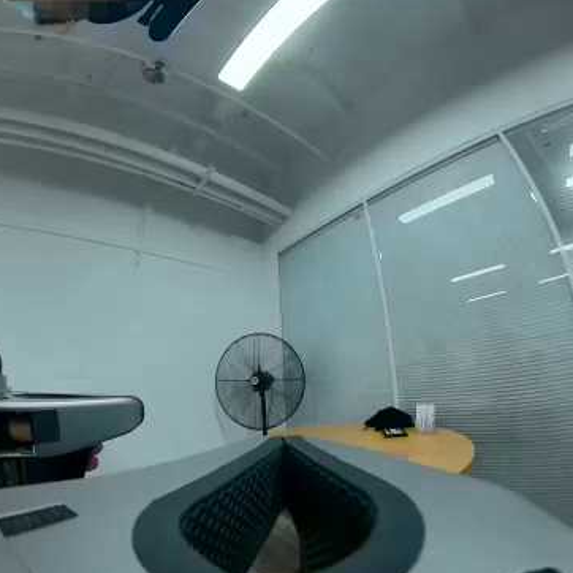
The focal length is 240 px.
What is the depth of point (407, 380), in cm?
133.0
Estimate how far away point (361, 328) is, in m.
1.61
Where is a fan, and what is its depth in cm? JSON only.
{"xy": [260, 374], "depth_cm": 178.8}
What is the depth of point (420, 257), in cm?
135.5
